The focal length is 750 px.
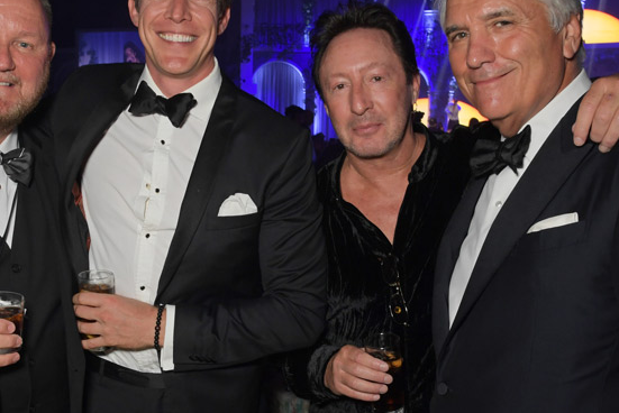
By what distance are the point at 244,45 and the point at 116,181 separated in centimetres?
1370

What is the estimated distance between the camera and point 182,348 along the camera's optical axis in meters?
1.91

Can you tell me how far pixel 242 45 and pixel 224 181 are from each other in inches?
540

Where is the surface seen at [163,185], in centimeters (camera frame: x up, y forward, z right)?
(6, 206, -41)

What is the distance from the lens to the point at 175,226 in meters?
2.04

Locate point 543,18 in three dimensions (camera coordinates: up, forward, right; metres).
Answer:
(0.38, 1.59, 0.47)

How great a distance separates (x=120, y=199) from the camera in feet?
6.77

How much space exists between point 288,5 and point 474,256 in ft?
57.8

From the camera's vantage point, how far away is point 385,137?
214 centimetres

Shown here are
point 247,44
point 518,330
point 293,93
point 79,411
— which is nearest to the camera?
point 518,330

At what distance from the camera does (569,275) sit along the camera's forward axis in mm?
1373

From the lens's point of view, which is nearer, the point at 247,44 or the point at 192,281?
the point at 192,281

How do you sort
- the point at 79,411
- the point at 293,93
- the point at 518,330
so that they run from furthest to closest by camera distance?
the point at 293,93, the point at 79,411, the point at 518,330

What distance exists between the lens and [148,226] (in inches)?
79.9

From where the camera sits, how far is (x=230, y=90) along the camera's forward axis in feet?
7.27

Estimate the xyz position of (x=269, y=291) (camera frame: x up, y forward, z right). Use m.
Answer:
(-0.24, 2.07, -0.11)

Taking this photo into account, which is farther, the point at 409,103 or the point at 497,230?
the point at 409,103

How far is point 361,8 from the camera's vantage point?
226 centimetres

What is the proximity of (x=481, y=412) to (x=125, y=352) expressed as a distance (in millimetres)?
985

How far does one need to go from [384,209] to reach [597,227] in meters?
0.89

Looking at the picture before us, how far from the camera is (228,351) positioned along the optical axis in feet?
6.40

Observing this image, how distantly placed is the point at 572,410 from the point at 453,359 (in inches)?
10.1

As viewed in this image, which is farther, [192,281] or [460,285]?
[192,281]
